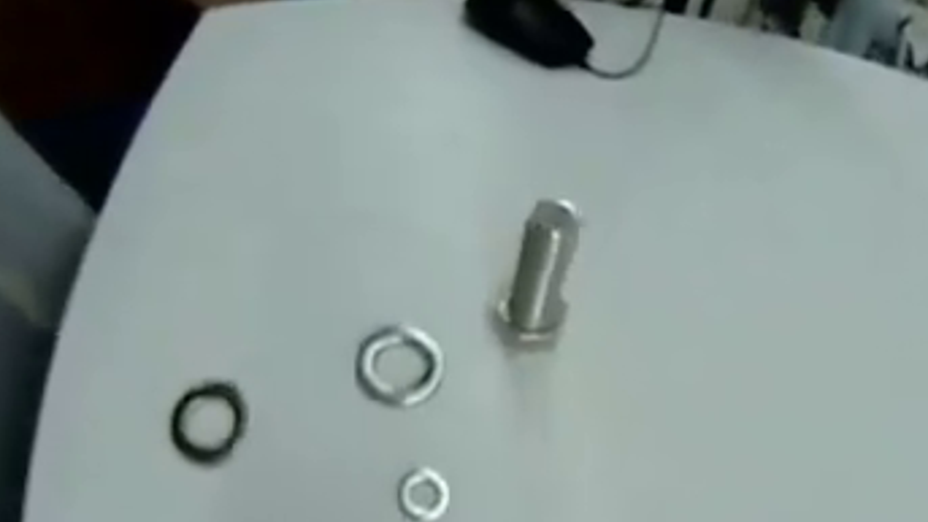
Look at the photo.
### Before I pick it up, is the silver metal washer @ (393, 339) wider than 20 mm?
yep

### What depth does the camera see the silver metal bolt @ (531, 312) at, in mm? Tell me briefly.
Around 230 mm.

### I'd like the distance from the camera to the silver metal washer @ (393, 339). Use mm. Tell me briefly.
Around 237 mm.

### How far is the silver metal washer @ (393, 339) from the silver metal bolt @ (531, 312), in mm? Tell me briefly.
Straight line: 59 mm.

